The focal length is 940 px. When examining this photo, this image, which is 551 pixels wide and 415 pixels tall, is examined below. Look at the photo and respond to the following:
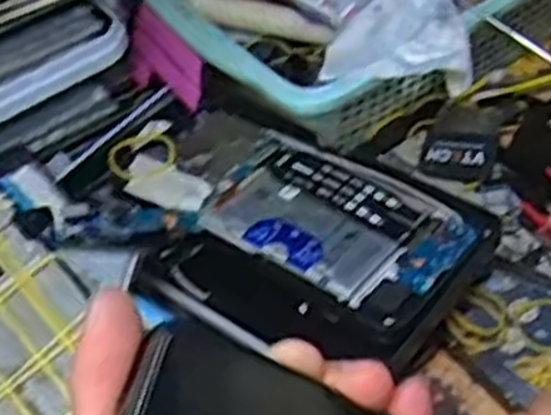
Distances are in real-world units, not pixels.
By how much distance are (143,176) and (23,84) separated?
7.1 centimetres

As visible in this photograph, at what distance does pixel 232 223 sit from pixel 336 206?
1.79 inches

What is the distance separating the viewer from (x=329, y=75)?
42.4 centimetres

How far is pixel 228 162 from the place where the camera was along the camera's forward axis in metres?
0.44

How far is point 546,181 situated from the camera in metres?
0.45

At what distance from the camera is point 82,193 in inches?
17.46

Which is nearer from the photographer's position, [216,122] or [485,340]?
[485,340]

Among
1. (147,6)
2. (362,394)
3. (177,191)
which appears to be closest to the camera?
(362,394)

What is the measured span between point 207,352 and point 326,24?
18.1 cm

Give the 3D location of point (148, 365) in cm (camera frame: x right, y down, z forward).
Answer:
(-2.9, 3.7, 22.9)

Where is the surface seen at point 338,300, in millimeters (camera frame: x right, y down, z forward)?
(25, 37, 377)

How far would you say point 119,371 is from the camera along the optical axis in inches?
8.83

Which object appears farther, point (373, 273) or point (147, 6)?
point (147, 6)

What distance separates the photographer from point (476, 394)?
0.39m

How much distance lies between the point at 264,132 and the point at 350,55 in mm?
58

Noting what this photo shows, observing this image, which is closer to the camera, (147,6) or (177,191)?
(177,191)

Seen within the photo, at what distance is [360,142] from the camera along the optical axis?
48.2 cm

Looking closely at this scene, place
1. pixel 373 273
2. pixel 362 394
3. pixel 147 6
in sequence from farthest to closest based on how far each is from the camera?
pixel 147 6 → pixel 373 273 → pixel 362 394

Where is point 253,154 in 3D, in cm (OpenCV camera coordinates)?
(-1.0, -2.5, 44.4)

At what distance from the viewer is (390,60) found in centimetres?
42.1

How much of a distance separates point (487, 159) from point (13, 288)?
0.23m

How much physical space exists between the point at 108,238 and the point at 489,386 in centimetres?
16.9

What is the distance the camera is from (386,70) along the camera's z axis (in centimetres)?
41.9
